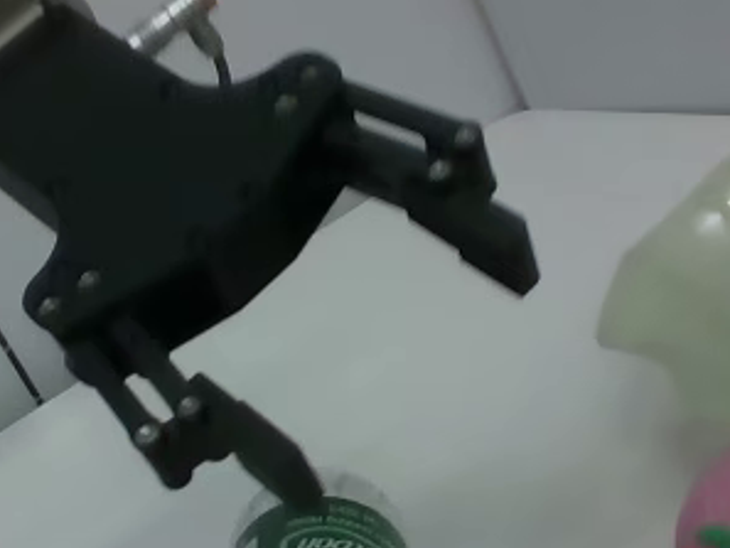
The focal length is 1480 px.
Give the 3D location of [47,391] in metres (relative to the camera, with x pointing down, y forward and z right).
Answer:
(0.072, 0.904, -0.195)

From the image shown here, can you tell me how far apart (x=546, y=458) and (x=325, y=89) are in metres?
0.234

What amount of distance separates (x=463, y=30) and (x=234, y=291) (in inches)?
24.60

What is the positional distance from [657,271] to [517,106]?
1.511 ft

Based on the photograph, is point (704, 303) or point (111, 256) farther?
point (704, 303)

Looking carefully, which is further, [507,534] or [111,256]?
[507,534]

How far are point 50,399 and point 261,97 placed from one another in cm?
53.3

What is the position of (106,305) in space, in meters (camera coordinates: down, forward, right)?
(0.007, 0.337, -0.059)

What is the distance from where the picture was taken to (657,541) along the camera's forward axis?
46.8cm

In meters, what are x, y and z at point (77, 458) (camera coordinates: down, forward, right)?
(0.095, 0.756, -0.148)

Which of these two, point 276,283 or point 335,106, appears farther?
point 276,283

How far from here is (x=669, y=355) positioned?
0.475 metres

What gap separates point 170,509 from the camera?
0.647 m

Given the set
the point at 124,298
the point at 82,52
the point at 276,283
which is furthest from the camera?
the point at 276,283

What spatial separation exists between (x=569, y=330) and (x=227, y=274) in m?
0.317

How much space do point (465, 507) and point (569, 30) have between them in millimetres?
408

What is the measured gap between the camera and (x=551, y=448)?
551 mm

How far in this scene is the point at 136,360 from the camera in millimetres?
345

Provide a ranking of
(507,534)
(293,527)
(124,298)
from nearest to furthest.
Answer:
1. (124,298)
2. (293,527)
3. (507,534)

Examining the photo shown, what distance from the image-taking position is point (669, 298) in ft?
1.676

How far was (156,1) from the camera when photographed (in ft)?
2.883

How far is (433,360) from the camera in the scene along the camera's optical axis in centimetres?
66.9

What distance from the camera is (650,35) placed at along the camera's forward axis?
0.810 m
